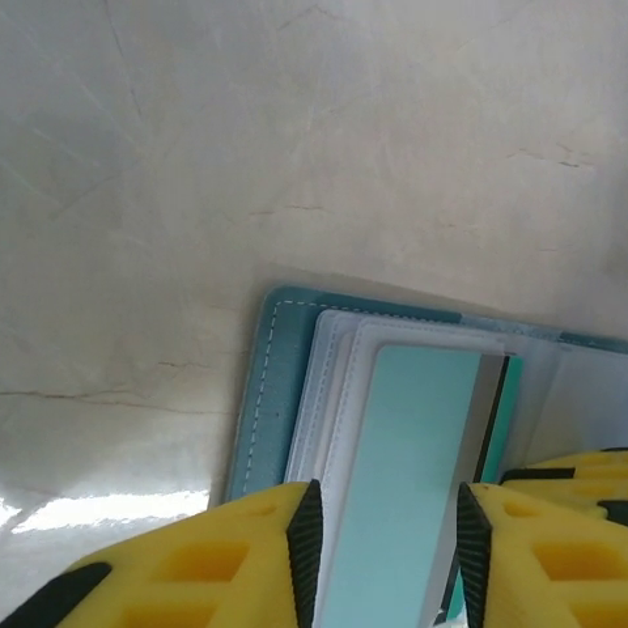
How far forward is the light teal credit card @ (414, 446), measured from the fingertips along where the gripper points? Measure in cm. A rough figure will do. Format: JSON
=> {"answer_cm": 4}
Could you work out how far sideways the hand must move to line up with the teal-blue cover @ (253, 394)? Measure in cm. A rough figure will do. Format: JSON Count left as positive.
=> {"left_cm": 3}
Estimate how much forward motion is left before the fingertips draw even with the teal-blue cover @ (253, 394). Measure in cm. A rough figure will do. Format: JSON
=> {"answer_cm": 3}
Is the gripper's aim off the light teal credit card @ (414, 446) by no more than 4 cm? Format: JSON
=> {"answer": true}
